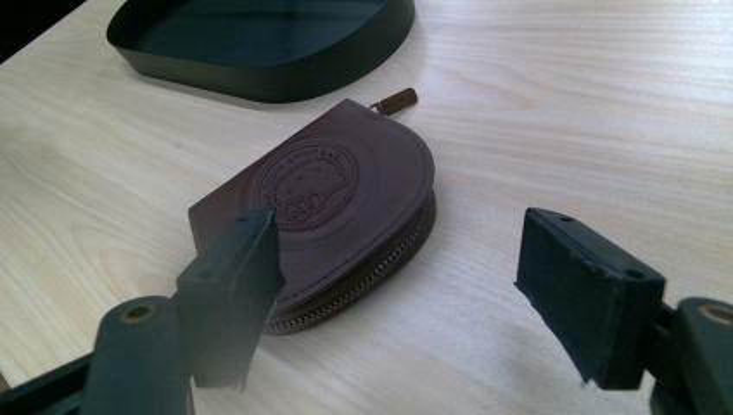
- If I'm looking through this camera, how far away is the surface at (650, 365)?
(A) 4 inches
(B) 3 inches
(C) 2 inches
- B
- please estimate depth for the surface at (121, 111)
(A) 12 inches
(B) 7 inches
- A
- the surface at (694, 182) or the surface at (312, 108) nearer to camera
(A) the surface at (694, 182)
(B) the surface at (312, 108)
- A
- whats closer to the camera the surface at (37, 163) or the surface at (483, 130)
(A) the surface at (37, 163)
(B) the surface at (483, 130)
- B
